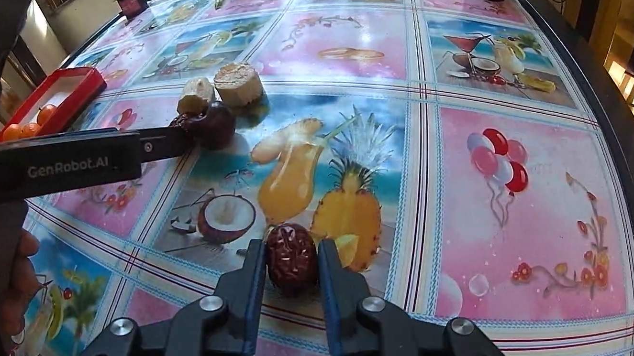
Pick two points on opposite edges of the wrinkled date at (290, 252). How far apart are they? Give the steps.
Physical span ≈ 2.8 cm
Endpoints: (288, 223), (294, 293)
Span in pixels = √((294 − 288)² + (293 − 223)²) = 70 px
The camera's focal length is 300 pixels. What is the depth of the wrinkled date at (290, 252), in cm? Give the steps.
Distance from the camera = focal length × physical span ÷ span in pixels = 300 × 2.8 ÷ 70 = 12.0 cm
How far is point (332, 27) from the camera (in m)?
0.24
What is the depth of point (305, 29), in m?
0.25
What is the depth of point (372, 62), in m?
0.20
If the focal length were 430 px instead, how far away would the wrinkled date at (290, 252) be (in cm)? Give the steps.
Distance from the camera = focal length × physical span ÷ span in pixels = 430 × 2.8 ÷ 70 = 17.2 cm
